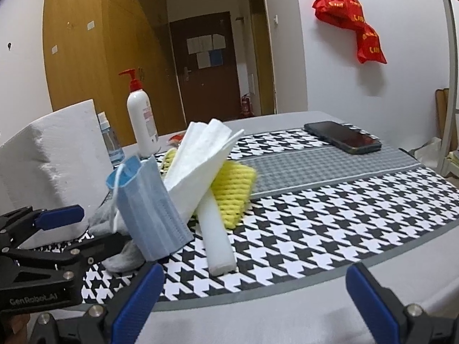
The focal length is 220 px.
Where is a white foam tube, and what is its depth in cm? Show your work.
Location: (215, 232)
Edges: (201, 236), (225, 229)
Span in the image = √((225 - 201)² + (236 - 229)²) = 25 px
Physical span ≈ 2.2 cm
Depth = focal length · physical span / span in the image = 220 · 2.2 / 25 = 19.4 cm
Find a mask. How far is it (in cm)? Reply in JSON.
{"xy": [150, 207], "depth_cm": 15.1}
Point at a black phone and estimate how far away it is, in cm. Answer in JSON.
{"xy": [342, 137], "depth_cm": 36.1}
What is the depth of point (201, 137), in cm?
23.0
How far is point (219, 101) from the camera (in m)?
3.59
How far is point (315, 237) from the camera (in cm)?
18.8
